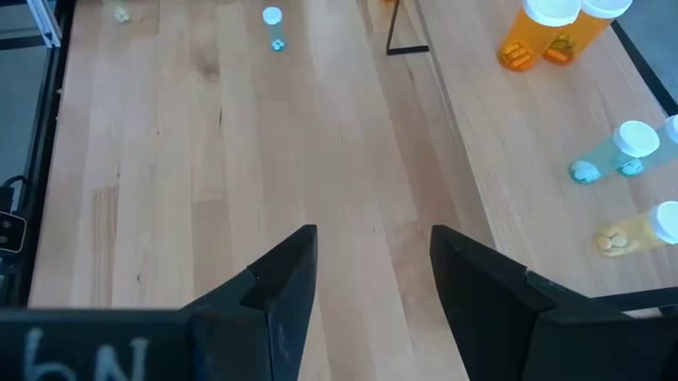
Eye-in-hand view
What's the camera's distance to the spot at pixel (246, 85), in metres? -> 0.512m.
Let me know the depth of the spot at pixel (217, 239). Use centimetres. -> 41.5cm.
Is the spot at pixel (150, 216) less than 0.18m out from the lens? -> No.
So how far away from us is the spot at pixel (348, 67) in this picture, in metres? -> 0.528m.
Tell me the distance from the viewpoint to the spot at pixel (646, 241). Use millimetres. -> 248mm.
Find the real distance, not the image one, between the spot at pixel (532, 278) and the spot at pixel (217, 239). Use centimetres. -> 39.4cm.
